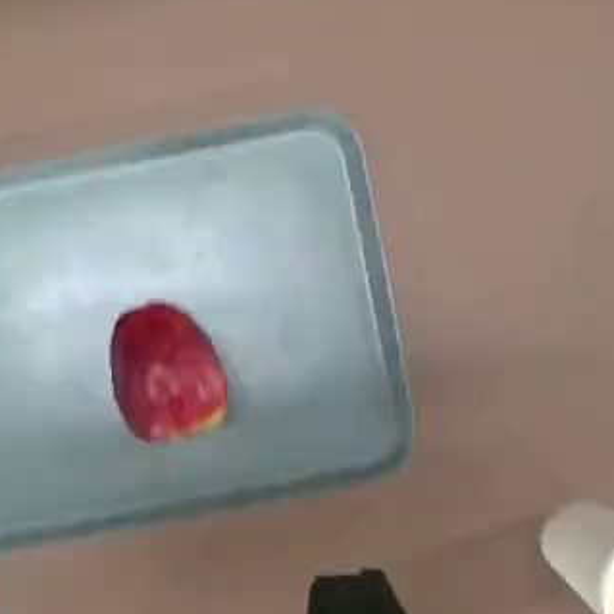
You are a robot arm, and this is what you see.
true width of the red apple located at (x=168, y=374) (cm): 7
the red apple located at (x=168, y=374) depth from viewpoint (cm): 44
